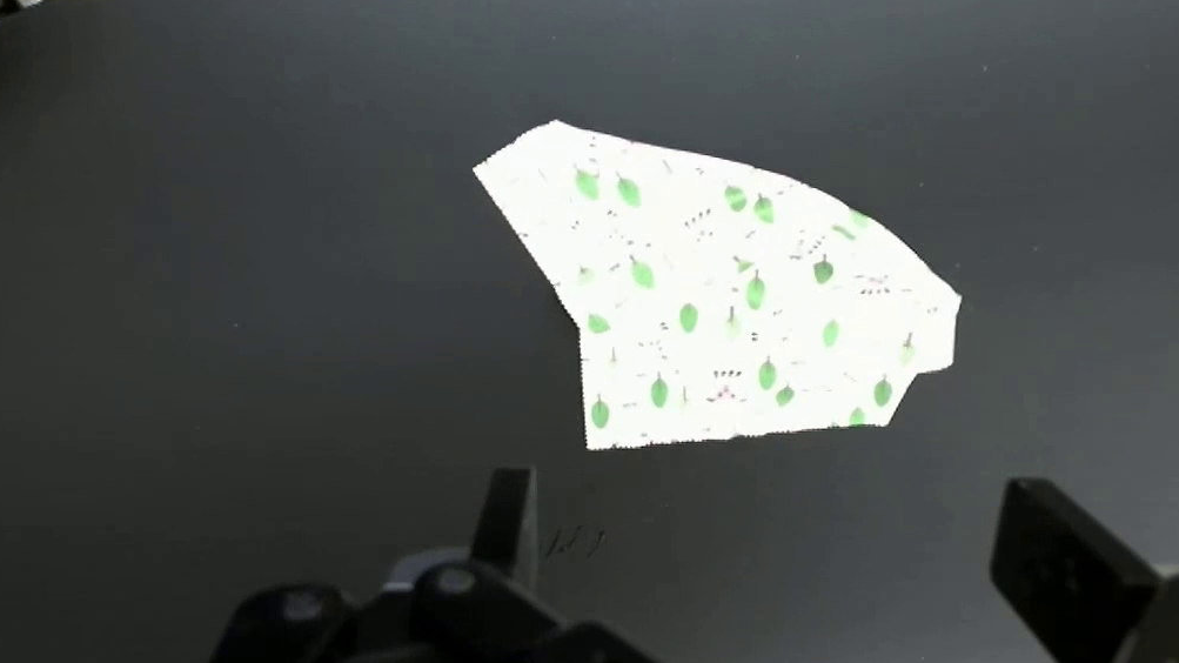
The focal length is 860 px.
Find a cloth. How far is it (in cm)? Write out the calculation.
Position in the image: (722, 287)
Endpoints: (710, 156), (734, 437)
Size in the image = √((734 - 710)² + (437 - 156)²) = 282 px
Actual size ≈ 17.8 cm
Distance = focal length · actual size / size in the image = 860 · 17.8 / 282 = 54.3 cm
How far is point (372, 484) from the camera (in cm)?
55.1
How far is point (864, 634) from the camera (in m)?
0.640
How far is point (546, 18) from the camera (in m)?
0.455
